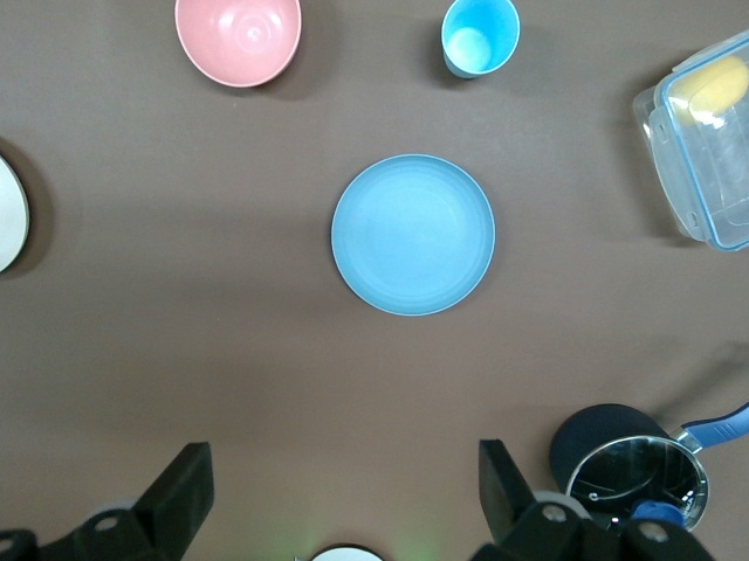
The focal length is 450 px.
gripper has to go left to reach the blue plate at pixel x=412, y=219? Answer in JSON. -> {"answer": false}
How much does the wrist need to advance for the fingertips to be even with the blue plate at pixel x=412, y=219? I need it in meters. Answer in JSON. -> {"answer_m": 0.416}
